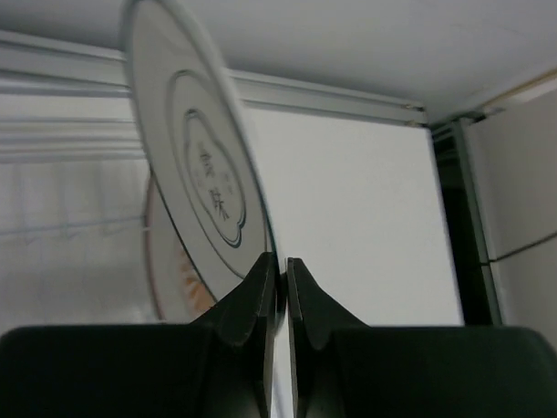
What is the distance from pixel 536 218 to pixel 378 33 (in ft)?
1.542

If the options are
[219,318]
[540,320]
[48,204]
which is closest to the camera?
[219,318]

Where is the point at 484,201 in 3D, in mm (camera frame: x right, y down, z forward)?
(421, -16, 721)

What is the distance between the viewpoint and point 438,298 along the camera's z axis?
1.759 feet

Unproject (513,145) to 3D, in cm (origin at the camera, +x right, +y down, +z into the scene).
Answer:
(45.4, -12.2, 67.8)

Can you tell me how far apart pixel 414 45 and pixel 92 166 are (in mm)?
430

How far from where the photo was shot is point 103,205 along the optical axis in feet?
1.141

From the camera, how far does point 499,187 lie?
0.705m

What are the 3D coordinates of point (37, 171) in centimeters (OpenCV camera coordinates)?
(-22.0, -3.5, 32.8)

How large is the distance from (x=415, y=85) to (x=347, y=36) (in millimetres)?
213

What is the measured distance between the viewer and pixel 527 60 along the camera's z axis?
0.572 m

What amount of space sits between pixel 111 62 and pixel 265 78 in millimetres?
188

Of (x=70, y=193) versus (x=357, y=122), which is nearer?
(x=70, y=193)

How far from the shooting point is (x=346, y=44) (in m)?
0.458

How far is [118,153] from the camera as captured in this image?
0.364 metres

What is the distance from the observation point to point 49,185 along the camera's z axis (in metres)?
0.330

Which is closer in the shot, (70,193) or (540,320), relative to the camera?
(70,193)

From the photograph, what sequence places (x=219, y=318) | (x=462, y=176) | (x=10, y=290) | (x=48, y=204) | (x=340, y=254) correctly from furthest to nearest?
(x=462, y=176)
(x=340, y=254)
(x=48, y=204)
(x=10, y=290)
(x=219, y=318)

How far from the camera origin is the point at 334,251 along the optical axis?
464mm

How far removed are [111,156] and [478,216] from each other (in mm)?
687

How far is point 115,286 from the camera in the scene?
1.110 ft

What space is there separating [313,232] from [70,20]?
1.128 ft

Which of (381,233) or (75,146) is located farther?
(381,233)
